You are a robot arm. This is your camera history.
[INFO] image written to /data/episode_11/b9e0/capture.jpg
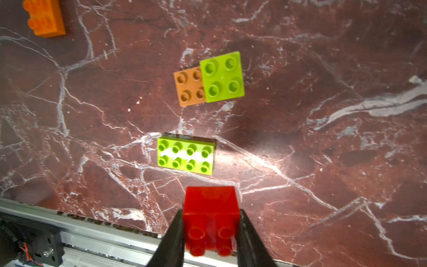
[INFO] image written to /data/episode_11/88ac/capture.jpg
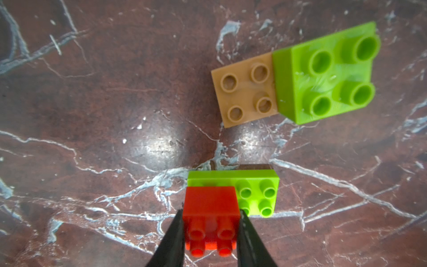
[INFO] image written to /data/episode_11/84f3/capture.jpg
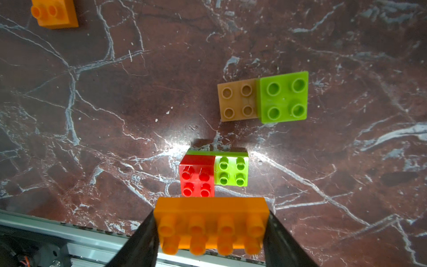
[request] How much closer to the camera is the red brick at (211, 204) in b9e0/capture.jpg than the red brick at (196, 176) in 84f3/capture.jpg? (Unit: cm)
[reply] 5.4 cm.
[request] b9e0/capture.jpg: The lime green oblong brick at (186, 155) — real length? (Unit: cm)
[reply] Approximately 6.4 cm.
